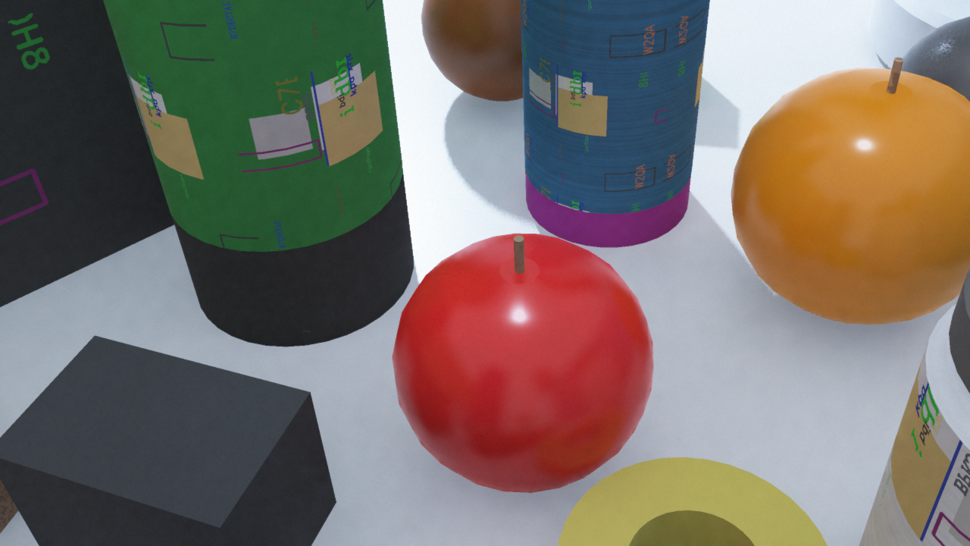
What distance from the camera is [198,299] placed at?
1.134 ft

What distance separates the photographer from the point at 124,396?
9.90 inches

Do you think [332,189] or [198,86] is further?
[332,189]

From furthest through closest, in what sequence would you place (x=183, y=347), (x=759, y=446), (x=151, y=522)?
(x=183, y=347) → (x=759, y=446) → (x=151, y=522)

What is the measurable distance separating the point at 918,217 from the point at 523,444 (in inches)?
4.93

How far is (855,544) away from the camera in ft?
0.857

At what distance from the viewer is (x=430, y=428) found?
25.1cm

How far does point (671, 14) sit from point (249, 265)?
14.7 centimetres

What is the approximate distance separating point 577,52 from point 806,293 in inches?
3.93

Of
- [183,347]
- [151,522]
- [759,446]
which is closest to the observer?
[151,522]

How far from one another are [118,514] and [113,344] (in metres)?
0.050

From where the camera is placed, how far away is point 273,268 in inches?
11.98

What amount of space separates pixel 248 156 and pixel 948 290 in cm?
20.1

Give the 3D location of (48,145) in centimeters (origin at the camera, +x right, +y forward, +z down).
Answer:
(-14.2, 33.0, -4.2)

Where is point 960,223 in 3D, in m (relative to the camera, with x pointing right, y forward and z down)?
(0.129, 0.275, -0.014)

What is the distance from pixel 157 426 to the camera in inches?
9.59

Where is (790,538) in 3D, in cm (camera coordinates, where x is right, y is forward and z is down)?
(7.3, 24.2, 6.4)

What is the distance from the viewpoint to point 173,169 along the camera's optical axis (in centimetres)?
29.1

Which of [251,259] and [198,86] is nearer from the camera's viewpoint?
[198,86]

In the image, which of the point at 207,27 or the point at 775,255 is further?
the point at 775,255

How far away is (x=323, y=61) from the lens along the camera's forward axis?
268 millimetres

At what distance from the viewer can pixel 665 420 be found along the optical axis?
0.296 metres

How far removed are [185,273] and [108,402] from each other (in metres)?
0.112
